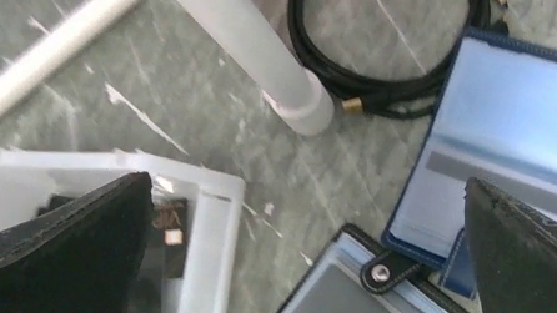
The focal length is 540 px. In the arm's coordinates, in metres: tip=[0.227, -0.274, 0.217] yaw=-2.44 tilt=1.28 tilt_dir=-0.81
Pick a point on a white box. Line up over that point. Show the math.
White box: pixel (0, 182)
Where the gripper would land: (381, 269)
Error right in the image ~ -0.250 m
Error up in the image ~ 0.056 m
Image right, in the arm's axes = (cos(yaw), sin(yaw)) = (cos(-2.44), sin(-2.44)) = (-0.764, -0.645)
Image up, in the arm's axes = (-sin(yaw), cos(yaw)) = (0.645, -0.764)
Move = error right * image right + error up * image up = -0.250 * (-0.764, -0.645) + 0.056 * (0.645, -0.764) = (0.227, 0.118) m
New position = tip + move = (0.227, -0.274) + (0.227, 0.118) = (0.454, -0.156) m
Distance to move = sqrt(0.227**2 + 0.118**2) = 0.256 m
Lined up already (within 0.02 m)? 0.256 >= 0.02, so no
